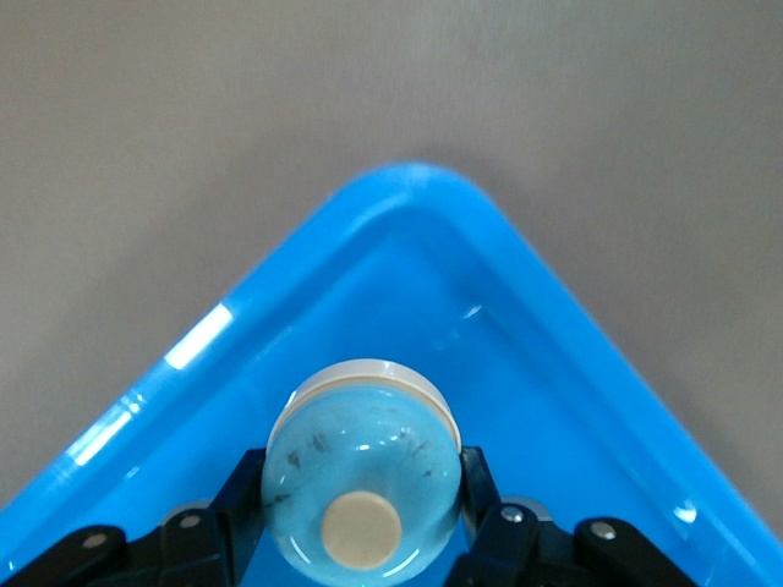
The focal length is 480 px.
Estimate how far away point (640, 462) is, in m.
0.192
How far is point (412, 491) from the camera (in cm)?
12.0
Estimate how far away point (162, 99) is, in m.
0.183
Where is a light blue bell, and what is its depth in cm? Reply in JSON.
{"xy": [363, 479], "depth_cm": 11.9}
